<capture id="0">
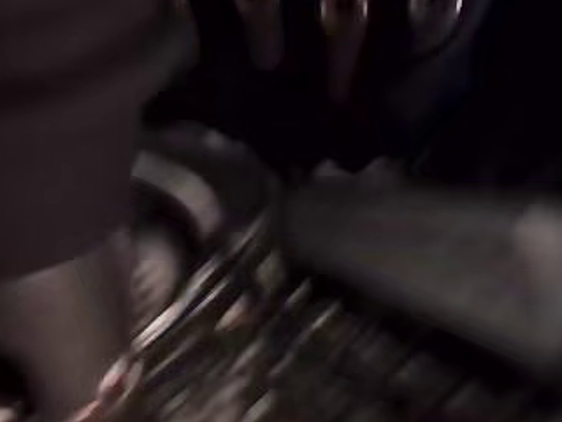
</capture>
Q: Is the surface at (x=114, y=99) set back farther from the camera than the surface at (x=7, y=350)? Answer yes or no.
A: no
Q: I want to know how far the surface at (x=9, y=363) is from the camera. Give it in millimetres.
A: 90
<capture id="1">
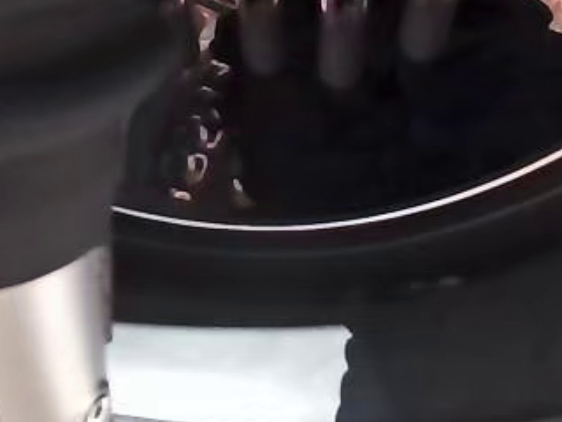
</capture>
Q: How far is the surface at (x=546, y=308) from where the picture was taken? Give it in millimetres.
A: 156
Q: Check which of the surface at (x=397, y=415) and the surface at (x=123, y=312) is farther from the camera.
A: surface at (x=123, y=312)
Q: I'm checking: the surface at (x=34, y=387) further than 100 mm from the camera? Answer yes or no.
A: no
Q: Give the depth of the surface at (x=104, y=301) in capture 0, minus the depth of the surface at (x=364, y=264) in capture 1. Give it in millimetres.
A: -125
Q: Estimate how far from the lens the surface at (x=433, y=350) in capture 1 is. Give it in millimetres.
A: 162
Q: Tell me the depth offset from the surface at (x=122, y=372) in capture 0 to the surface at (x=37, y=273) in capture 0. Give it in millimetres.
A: -24
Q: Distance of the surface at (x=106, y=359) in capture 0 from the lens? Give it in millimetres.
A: 97
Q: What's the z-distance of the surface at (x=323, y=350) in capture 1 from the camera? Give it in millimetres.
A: 174
